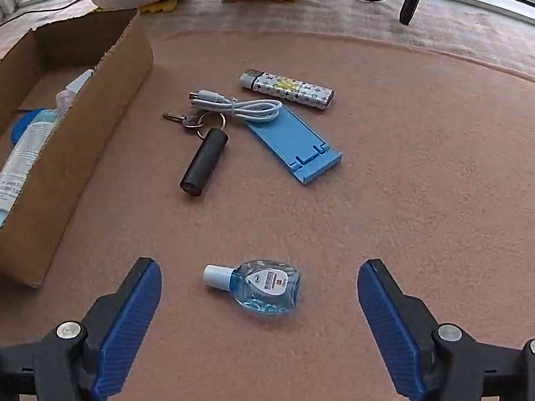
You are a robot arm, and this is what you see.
The small bottle at <263, 287> — how wide is it in reality?
Answer:
1.1 in.
Which of the patterned lighter at <261, 81> and the small bottle at <263, 287> is the camera farther from?
Answer:
The patterned lighter.
Estimate, in the real 3D scene, the distance from the small bottle at <263, 287> to the patterned lighter at <261, 81>.
Answer:
7.0 in.
